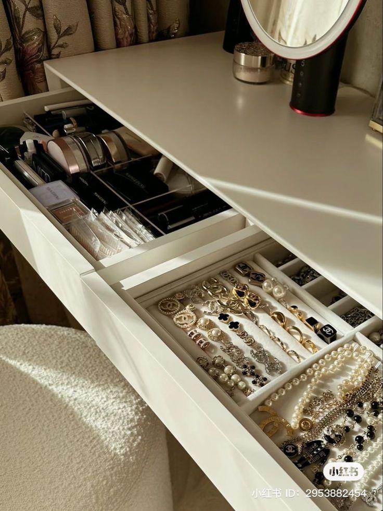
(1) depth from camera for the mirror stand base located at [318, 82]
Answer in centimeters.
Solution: 107.6 centimeters
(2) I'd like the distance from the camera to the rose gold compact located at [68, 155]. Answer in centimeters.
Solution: 120.3 centimeters
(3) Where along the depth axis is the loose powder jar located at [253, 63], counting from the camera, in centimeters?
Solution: 117.2 centimeters
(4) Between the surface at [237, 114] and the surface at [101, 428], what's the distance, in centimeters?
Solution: 48.6 centimeters
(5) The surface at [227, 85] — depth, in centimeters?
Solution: 119.7 centimeters
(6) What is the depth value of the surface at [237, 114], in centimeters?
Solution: 111.6 centimeters
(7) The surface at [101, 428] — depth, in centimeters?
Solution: 109.1 centimeters
